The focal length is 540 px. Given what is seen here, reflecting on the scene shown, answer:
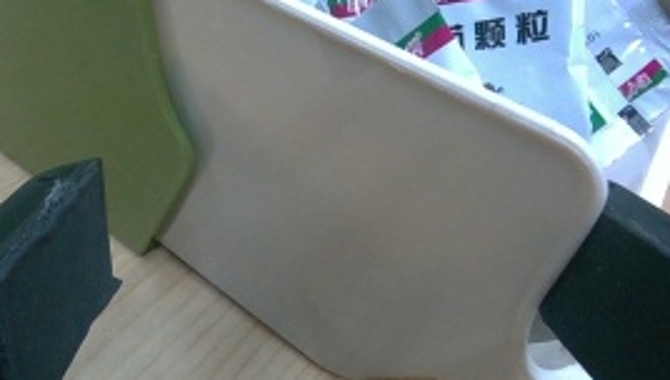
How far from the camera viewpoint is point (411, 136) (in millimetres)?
83

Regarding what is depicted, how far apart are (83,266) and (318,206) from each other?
1.73 inches

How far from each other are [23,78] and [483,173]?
0.456ft

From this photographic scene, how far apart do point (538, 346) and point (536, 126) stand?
52mm

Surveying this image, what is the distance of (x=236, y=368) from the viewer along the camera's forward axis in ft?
0.535

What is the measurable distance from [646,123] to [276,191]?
0.406 ft

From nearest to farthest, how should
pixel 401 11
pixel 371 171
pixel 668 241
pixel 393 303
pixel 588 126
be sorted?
pixel 668 241
pixel 371 171
pixel 393 303
pixel 401 11
pixel 588 126

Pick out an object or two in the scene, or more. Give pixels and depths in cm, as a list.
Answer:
- sachets (471,16): 16.2 cm

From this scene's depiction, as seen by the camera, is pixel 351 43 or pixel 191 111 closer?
pixel 351 43

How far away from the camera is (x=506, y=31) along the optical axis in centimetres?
16.1

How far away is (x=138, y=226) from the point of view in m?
0.167

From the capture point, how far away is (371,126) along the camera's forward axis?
8.6cm

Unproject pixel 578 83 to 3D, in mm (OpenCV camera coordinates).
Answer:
(67, -29, 159)

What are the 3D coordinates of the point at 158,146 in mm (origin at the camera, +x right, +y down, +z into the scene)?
(-44, -11, 130)

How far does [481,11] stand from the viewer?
161mm

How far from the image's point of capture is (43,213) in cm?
7.4

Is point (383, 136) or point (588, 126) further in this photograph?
point (588, 126)

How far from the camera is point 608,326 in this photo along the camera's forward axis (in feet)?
0.256
